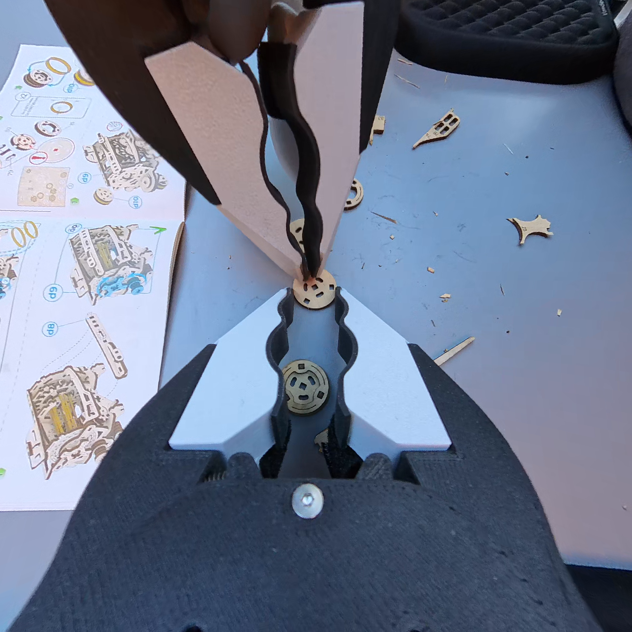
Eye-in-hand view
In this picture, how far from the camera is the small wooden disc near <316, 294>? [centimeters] 15.3 centimeters
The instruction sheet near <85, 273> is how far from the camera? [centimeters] 14.8 centimeters
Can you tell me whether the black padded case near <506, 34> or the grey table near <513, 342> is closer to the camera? the grey table
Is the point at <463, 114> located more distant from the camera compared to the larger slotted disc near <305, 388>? yes
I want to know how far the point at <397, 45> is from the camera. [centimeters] 21.7 centimeters
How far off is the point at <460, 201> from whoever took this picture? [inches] 7.0 inches
